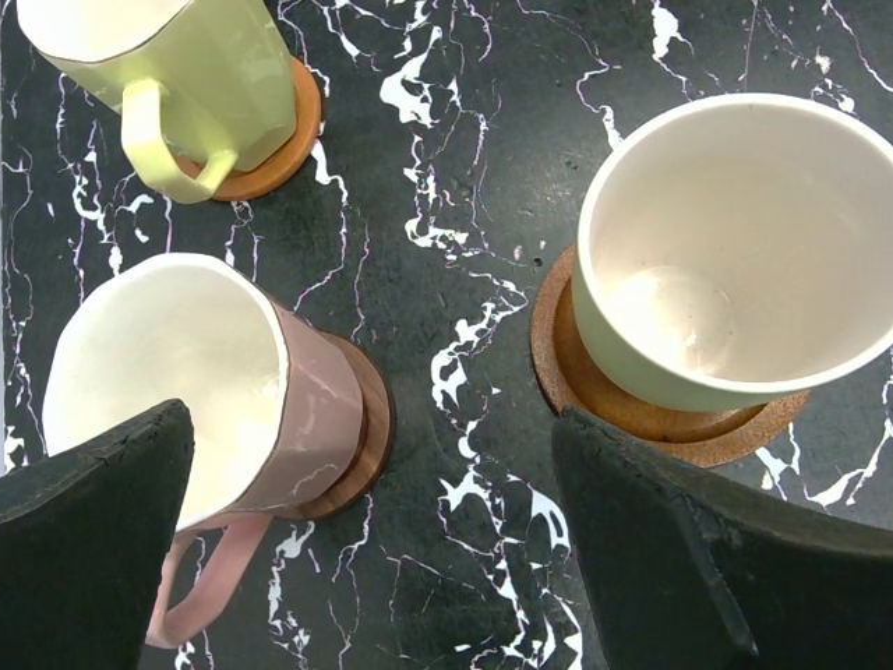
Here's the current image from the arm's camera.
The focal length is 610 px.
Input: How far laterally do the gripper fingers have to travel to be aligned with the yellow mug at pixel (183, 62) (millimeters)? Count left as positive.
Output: 71
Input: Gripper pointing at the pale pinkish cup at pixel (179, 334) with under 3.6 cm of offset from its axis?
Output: no
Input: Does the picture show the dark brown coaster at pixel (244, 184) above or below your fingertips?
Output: above
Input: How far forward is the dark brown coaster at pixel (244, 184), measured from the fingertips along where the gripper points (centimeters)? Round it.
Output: 18
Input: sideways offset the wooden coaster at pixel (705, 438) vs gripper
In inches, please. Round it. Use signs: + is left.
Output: -5
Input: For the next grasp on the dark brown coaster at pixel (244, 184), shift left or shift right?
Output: left
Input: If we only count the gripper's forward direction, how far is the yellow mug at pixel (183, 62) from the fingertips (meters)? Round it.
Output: 0.14
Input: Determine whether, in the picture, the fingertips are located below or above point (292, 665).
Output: above
